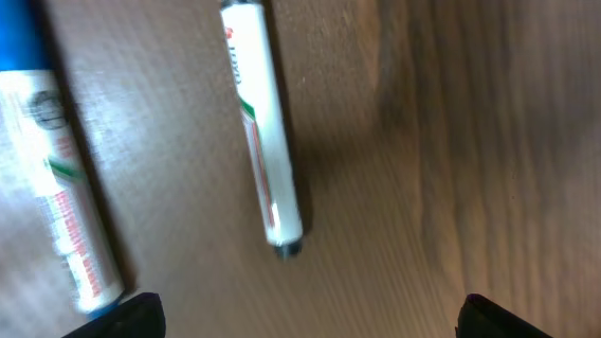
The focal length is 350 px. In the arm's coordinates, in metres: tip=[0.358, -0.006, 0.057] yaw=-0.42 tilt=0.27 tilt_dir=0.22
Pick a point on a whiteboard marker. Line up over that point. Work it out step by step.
Whiteboard marker: pixel (276, 191)
Going straight down, the gripper lands at: (279, 237)
Gap right in the picture ≈ 0.000 m
Gap up in the picture ≈ 0.020 m
Picture right, in the arm's axes = (cos(yaw), sin(yaw)) = (cos(-0.42), sin(-0.42)) = (0.913, -0.408)
Picture up, in the arm's axes = (-sin(yaw), cos(yaw)) = (0.408, 0.913)
Move = gap right × picture right + gap up × picture up = 0.000 × (0.913, -0.408) + 0.020 × (0.408, 0.913) = (0.008, 0.018) m
New position = tip + move = (0.358, -0.006) + (0.008, 0.018) = (0.366, 0.012) m
Distance to move = √(0.008² + 0.018²) = 0.01970 m
Lined up already (within 0.02 m)? 0.01970 < 0.02, so yes
